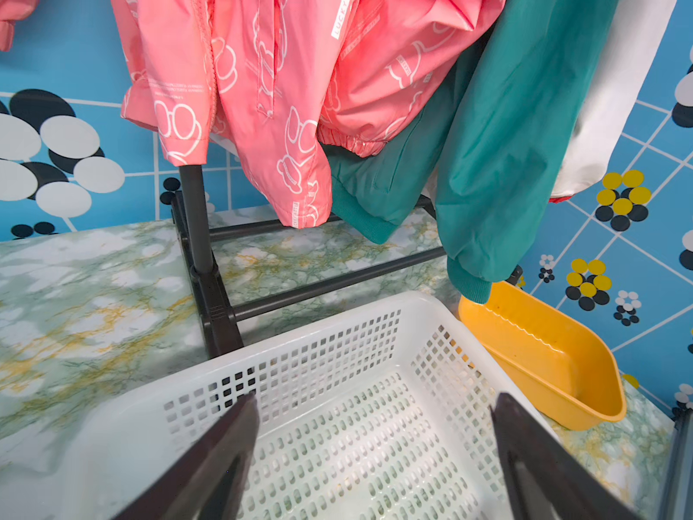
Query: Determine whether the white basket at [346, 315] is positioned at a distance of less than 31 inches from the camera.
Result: Yep
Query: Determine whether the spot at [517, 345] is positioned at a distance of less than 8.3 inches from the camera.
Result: Nope
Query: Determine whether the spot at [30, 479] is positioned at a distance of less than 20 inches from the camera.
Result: Yep
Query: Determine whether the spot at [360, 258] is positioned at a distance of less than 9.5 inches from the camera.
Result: Nope
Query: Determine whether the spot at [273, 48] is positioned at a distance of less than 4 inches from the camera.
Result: Nope
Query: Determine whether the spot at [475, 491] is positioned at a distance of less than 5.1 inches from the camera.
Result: Nope
